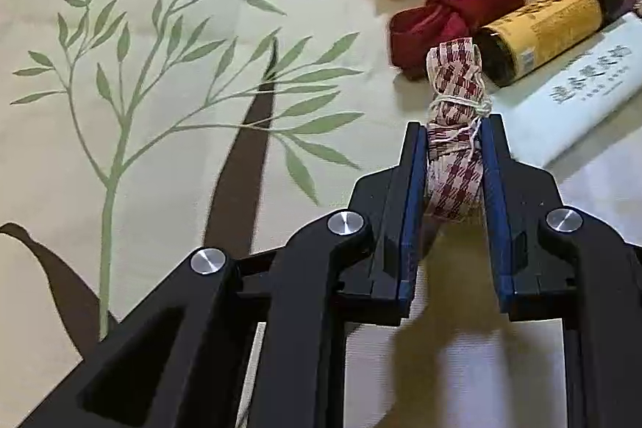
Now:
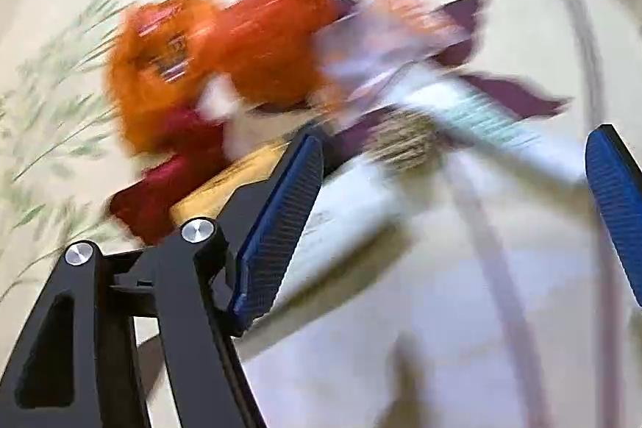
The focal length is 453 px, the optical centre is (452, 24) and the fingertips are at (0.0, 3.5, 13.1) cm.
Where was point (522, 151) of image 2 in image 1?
out of view
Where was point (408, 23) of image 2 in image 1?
out of view
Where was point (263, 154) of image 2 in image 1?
out of view
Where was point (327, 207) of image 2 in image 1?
[621, 45]
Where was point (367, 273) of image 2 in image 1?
out of view
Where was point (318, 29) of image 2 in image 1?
out of view
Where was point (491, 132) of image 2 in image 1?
out of view
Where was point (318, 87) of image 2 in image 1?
out of view
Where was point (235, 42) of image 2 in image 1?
out of view
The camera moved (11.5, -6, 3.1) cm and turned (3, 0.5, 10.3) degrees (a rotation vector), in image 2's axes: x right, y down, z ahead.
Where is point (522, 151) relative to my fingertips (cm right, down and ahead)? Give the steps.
In image 1: out of view, so can't triangulate
Depth ≈ 16.0 cm
Right of the camera ≈ 2.6 cm
Down from the camera ≈ 4.7 cm
Offset = (right, down, depth) − fingertips = (2.6, 4.7, 16.0) − (0.0, 3.5, 13.1) = (2.6, 1.2, 2.9) cm
Between the fingers? no
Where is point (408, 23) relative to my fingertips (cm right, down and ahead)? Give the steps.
In image 1: out of view, so can't triangulate
Depth ≈ 20.2 cm
Right of the camera = (x − centre x) × depth ÷ focal length = (408 − 452) × 20.2 ÷ 453 = -2.0 cm
Down from the camera = (y − centre y) × depth ÷ focal length = (23 − 24) × 20.2 ÷ 453 = 0.0 cm
Offset = (right, down, depth) − fingertips = (-2.0, 0.0, 20.2) − (0.0, 3.5, 13.1) = (-2.0, -3.5, 7.1) cm
Between the fingers? no
